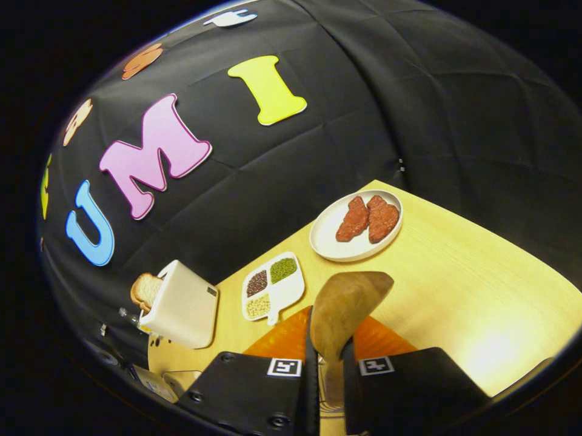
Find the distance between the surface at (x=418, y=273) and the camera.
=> approx. 218 mm
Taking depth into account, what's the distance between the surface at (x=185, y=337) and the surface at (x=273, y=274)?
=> approx. 280 mm
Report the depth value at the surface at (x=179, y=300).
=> approx. 355 mm
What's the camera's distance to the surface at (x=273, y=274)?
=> approx. 409 mm
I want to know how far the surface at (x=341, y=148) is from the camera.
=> approx. 608 mm
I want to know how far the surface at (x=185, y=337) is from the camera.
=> approx. 303 mm
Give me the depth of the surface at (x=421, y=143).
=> approx. 545 mm
